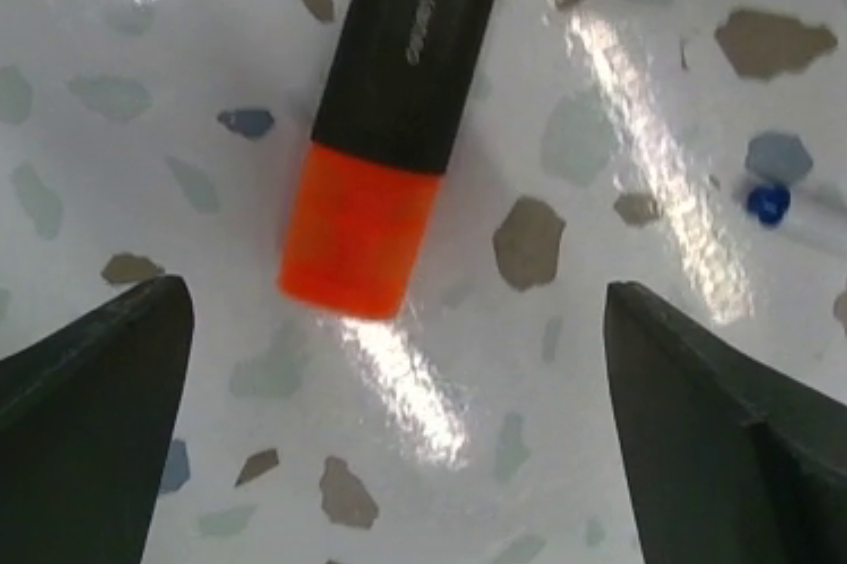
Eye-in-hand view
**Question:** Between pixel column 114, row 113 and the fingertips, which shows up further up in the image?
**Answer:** Pixel column 114, row 113

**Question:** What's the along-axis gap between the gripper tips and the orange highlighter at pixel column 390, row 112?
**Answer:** Roughly 4 cm

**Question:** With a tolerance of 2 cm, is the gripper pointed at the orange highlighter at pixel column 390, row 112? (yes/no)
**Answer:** Yes

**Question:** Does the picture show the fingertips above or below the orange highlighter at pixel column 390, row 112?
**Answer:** Below

